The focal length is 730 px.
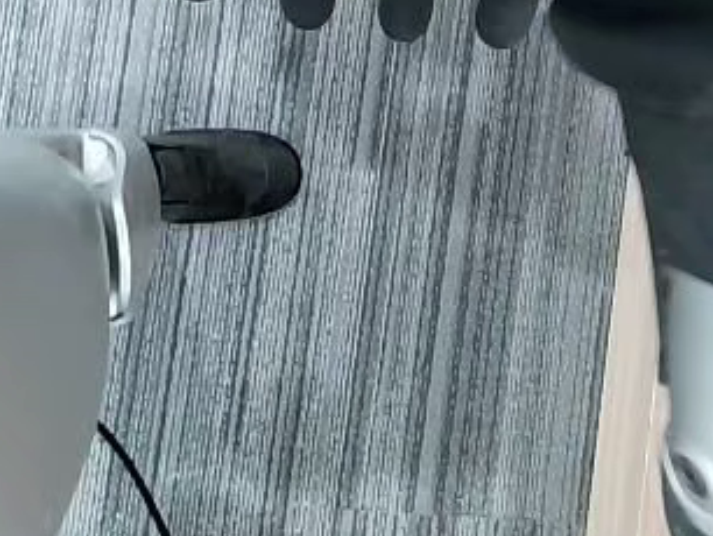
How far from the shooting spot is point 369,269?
54.3 cm

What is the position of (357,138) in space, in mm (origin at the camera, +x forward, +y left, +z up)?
(533, -1, 97)

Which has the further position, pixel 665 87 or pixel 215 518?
pixel 215 518

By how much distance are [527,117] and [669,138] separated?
514mm

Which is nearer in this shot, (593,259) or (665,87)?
(665,87)

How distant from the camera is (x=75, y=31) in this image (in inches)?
19.38

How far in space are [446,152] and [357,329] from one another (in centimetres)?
14.9

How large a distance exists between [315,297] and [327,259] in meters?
0.029

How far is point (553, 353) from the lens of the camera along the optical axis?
57.5 cm

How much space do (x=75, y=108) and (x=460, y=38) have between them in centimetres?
28.3

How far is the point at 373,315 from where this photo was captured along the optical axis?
1.796ft

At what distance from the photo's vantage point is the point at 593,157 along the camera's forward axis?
1.858 ft

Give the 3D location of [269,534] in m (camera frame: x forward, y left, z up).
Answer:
(0.548, 0.063, -0.190)

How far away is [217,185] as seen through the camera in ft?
1.607

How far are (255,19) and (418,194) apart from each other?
0.175 metres

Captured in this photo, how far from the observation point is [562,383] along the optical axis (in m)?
0.579

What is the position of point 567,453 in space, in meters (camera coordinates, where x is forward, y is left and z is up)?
(0.584, -0.163, -0.141)

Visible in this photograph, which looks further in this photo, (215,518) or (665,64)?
(215,518)

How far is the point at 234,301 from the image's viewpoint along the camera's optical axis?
20.78 inches

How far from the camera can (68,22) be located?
0.491 metres

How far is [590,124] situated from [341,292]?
235 mm
